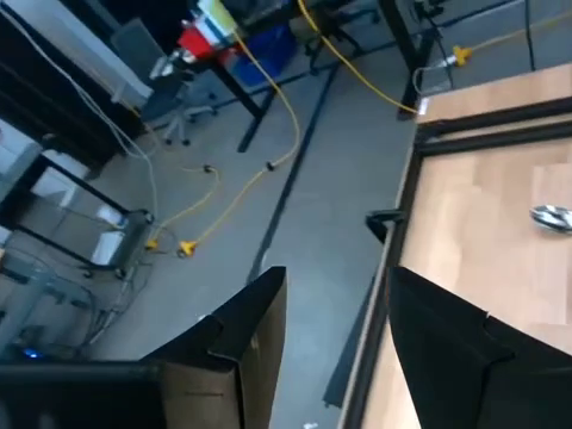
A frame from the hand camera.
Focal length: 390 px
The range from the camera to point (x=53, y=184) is 3.75 meters.
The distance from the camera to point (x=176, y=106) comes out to 4.35 meters.
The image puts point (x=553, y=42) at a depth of 1.93 meters.
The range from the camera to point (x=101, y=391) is 0.04 meters.
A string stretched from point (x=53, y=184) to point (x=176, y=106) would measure 1.48 meters.
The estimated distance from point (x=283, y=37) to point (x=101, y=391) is 4.18 meters.
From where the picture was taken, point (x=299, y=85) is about 3.41 meters away.
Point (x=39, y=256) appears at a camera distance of 3.37 meters.
